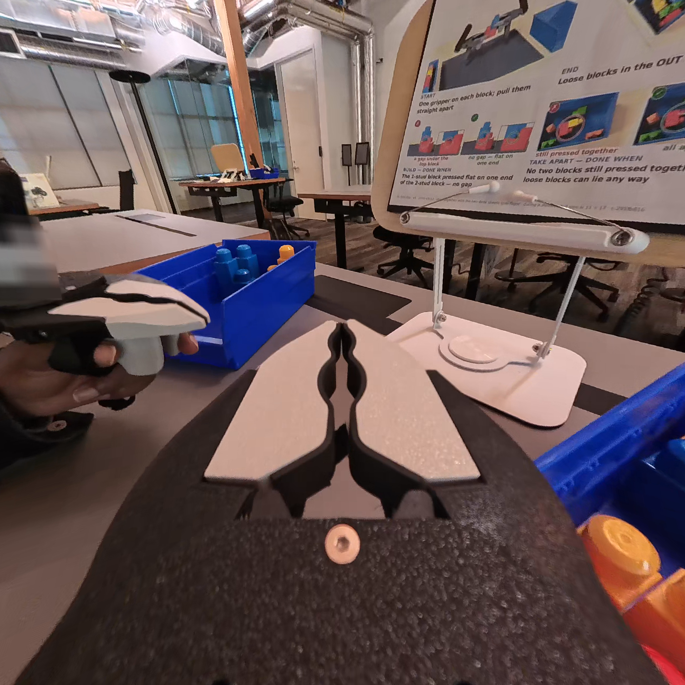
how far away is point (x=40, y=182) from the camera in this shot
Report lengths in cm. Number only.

214.7

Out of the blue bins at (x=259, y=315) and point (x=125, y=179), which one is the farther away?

point (x=125, y=179)

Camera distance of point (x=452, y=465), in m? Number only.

0.066

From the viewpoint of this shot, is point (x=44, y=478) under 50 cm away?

Yes.

